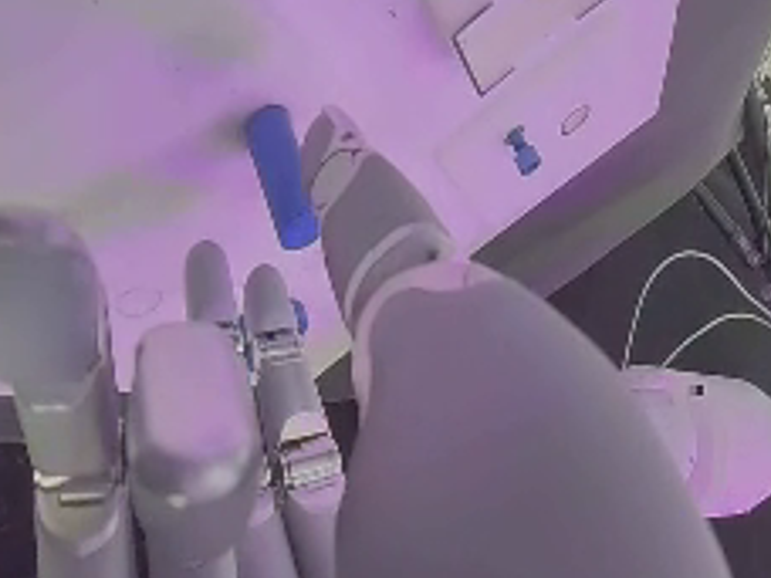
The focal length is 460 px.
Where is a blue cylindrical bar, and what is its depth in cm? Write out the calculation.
Location: (272, 136)
Edges: (264, 110), (299, 247)
Size in pixels = sqrt((299 - 264)^2 + (247 - 110)^2) = 141 px
True size ≈ 4.6 cm
Distance from the camera = focal length * true size / size in pixels = 460 * 4.6 / 141 = 15.0 cm
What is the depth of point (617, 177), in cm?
41.1
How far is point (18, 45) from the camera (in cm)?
8.9
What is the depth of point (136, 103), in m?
0.127
